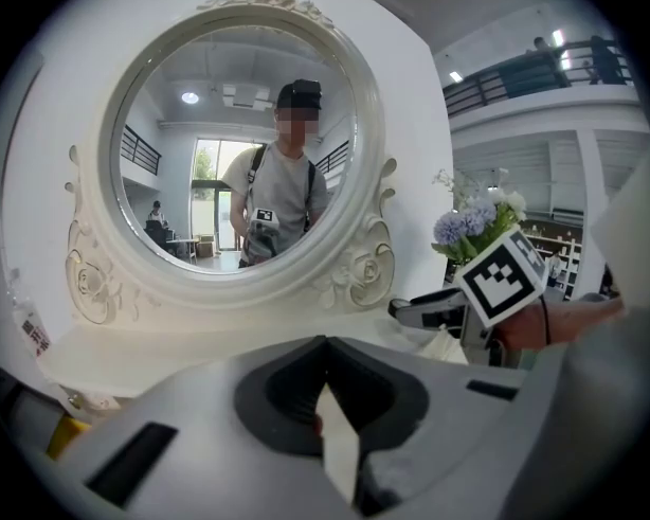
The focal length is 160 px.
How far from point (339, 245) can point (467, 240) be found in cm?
21.1

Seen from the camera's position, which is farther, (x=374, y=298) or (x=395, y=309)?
(x=374, y=298)

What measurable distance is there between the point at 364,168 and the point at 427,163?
27.0 centimetres

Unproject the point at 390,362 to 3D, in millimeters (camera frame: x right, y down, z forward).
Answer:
(32, 50, 67)

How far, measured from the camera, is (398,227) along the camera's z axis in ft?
1.18

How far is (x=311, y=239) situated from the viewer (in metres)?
0.26

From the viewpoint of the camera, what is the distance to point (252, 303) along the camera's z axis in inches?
8.94

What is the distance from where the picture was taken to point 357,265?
0.29 metres

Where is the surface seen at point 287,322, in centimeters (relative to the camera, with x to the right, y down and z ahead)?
(-6.6, 11.0, 26.6)

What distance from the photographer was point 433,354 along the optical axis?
290 millimetres

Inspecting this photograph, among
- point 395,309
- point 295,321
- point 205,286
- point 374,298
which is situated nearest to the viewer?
point 205,286

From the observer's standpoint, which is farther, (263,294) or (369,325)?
(369,325)

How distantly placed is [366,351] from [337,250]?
19.5cm

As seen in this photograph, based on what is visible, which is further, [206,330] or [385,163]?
[385,163]

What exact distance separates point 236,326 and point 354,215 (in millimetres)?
269

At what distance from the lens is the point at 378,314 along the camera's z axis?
1.070ft

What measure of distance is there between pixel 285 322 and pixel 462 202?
40.6 centimetres

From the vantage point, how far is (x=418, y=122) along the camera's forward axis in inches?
12.57

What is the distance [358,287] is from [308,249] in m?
0.13

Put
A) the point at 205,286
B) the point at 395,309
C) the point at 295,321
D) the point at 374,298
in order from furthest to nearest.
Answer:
the point at 374,298
the point at 295,321
the point at 395,309
the point at 205,286

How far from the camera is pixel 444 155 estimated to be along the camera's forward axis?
40.7 cm

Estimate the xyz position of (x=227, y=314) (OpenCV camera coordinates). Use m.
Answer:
(-0.152, 0.084, 0.220)

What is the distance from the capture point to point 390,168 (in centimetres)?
27.6
